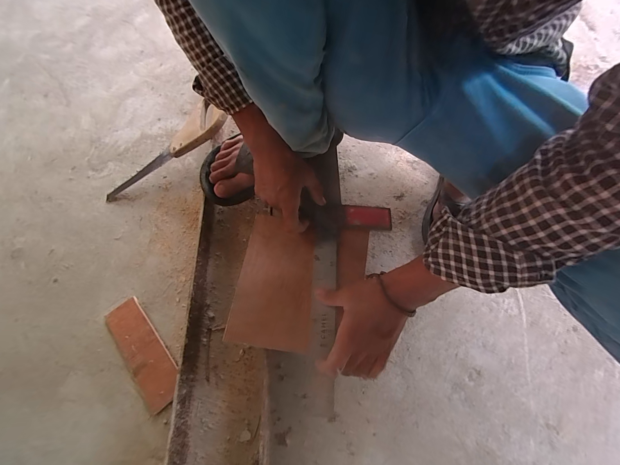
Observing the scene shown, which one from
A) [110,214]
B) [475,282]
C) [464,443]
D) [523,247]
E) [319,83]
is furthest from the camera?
[110,214]

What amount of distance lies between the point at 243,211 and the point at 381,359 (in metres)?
0.344

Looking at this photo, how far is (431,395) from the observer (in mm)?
439

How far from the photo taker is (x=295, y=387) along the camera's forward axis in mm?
442

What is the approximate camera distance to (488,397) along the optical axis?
1.439ft

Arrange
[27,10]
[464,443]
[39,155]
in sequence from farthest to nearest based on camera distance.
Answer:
[27,10], [39,155], [464,443]

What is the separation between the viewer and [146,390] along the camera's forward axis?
1.423 ft

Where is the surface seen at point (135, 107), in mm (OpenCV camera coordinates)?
(-435, -312, 673)

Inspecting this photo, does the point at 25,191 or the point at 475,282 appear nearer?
the point at 475,282

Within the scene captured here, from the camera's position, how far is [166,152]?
0.548 m

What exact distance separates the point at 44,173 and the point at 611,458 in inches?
45.75

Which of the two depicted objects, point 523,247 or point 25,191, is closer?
point 523,247

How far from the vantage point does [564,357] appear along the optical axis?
0.460m

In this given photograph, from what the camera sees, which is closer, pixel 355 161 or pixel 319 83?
pixel 319 83

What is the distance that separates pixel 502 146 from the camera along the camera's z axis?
261mm

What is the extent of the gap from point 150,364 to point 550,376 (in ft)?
2.193

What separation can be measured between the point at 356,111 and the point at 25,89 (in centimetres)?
88.3

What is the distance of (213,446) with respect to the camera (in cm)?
37.5

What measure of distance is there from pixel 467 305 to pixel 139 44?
3.447 ft

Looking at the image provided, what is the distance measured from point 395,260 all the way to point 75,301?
0.599 m

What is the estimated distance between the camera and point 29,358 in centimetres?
45.9

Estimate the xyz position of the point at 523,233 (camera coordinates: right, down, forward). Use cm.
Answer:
(17.1, 0.1, 21.7)

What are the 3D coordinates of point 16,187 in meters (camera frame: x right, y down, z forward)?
(-0.636, -0.097, 0.585)
